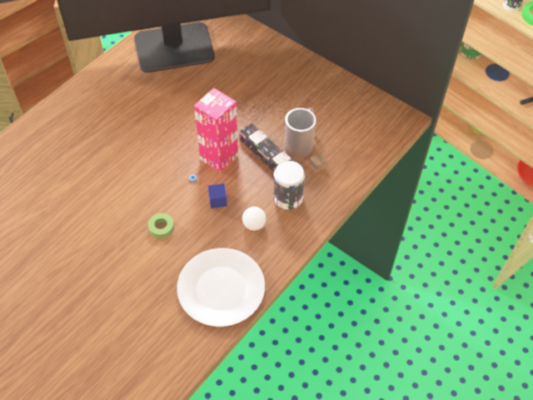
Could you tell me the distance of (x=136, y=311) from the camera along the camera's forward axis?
1.665m

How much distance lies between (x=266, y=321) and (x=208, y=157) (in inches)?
38.61

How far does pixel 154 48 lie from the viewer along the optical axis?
2132mm

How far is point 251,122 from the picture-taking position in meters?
1.937

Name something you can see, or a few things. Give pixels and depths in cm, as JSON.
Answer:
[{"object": "cube", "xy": [217, 196], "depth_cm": 179.6}]

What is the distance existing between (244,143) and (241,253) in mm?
346

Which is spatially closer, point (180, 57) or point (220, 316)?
point (220, 316)

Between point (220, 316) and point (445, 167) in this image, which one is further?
point (445, 167)

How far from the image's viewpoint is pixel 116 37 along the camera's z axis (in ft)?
11.506

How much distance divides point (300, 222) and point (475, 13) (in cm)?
145.9

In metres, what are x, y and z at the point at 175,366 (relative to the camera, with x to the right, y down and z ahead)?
(-0.199, 0.363, 1.591)

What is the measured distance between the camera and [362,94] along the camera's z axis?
2.048 m

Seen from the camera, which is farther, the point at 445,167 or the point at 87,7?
the point at 445,167

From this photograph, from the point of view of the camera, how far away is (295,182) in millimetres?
1738

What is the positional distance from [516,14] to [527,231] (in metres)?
0.763

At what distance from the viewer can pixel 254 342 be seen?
8.600 feet

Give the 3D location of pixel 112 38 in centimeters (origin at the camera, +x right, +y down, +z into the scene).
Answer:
(-73.9, -77.5, 350.0)

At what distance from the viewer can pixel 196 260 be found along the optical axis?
172.4 centimetres
